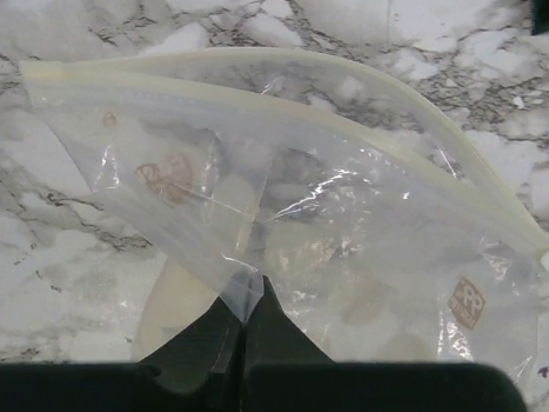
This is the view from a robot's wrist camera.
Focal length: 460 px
The z-distance from the camera to the spot at column 87, row 153 is 258mm.
Ranking the spot at column 33, row 198 and the spot at column 87, row 406 by depth, the farther comes out as the spot at column 33, row 198.
The distance between the lens and the spot at column 452, row 158 is 296mm.
The 3D distance between the spot at column 33, row 198 and the spot at column 87, row 153 comes to 42mm.
